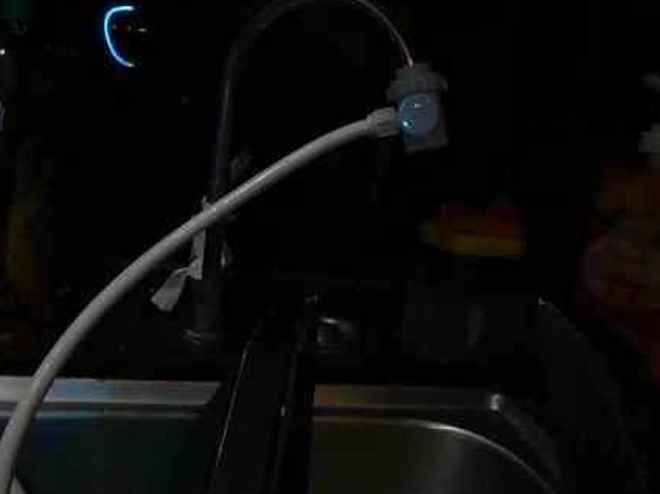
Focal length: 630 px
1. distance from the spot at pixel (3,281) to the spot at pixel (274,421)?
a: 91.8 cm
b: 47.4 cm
b: 47.4 cm
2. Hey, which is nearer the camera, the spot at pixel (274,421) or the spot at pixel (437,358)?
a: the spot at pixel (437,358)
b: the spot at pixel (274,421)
b: the spot at pixel (274,421)
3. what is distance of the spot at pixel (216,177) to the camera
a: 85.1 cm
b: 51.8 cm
b: 51.8 cm
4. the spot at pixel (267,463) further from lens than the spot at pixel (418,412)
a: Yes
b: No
b: No
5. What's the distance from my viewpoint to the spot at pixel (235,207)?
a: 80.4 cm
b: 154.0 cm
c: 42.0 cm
c: 42.0 cm
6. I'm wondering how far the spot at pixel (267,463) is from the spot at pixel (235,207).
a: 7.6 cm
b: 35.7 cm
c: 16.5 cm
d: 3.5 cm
b: 35.7 cm
